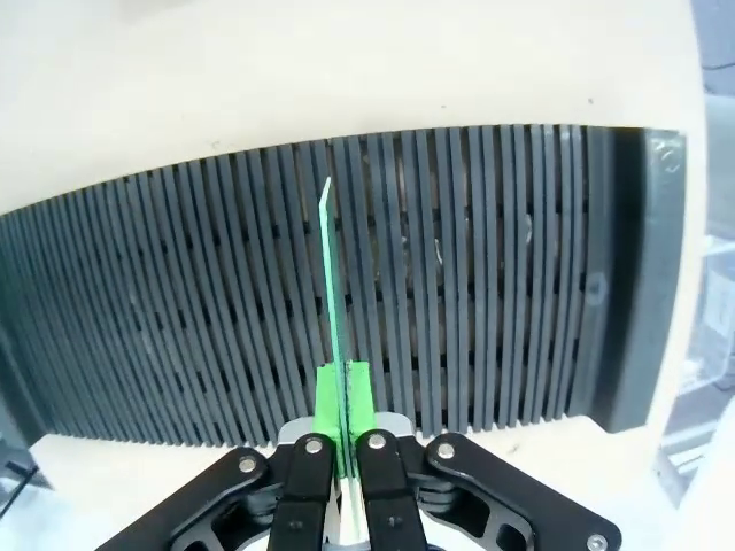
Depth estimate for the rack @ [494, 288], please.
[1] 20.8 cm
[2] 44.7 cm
1

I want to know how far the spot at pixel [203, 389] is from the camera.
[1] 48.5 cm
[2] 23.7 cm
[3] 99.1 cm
2

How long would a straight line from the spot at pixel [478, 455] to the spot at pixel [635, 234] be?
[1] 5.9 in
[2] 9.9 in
1

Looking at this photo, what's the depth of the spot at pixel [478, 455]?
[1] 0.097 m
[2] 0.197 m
1

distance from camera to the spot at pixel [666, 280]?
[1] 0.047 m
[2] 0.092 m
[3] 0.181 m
3

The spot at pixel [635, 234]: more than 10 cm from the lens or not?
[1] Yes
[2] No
1

